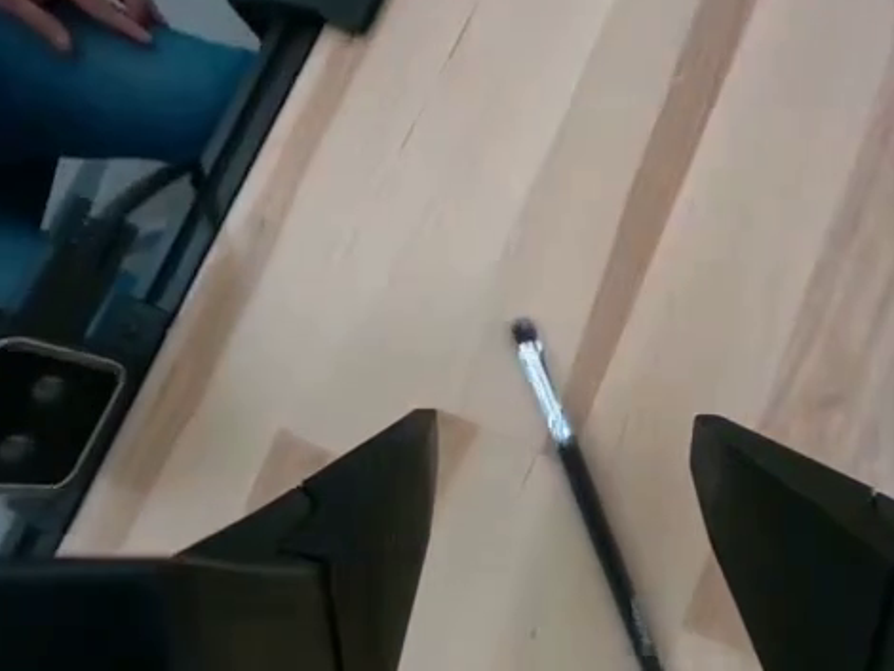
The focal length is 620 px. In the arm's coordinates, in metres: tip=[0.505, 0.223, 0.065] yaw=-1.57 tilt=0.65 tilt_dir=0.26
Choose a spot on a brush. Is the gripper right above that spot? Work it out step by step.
Brush: pixel (571, 464)
Where the gripper would land: (595, 460)
Offset right in the picture ≈ -0.006 m
Offset up in the picture ≈ -0.001 m
Picture right, in the arm's axes = (cos(yaw), sin(yaw)) = (cos(-1.57), sin(-1.57)) = (0.001, -1.000)
Picture up, in the arm's axes = (-sin(yaw), cos(yaw)) = (1.000, 0.001)
Move = offset right · picture right + offset up · picture up = -0.006 · (0.001, -1.000) + (-0.001) · (1.000, 0.001) = (-0.001, 0.006) m
Goal = tip + move = (0.505, 0.223) + (-0.001, 0.006) = (0.504, 0.229) m
Length of the move = √((-0.001)² + 0.006²) = 0.006 m
Lined up (within 0.02 m)? 0.006 < 0.02, so yes
